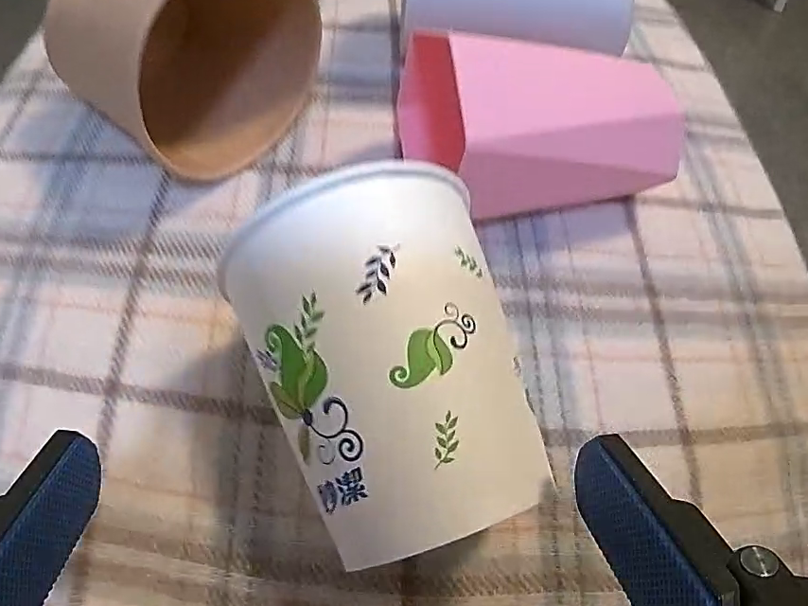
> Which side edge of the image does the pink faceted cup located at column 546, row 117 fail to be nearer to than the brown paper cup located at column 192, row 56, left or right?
left
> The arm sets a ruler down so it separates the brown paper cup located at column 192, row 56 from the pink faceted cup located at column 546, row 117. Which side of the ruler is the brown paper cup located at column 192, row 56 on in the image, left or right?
left
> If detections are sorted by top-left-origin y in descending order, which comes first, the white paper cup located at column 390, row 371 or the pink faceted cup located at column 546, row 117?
the white paper cup
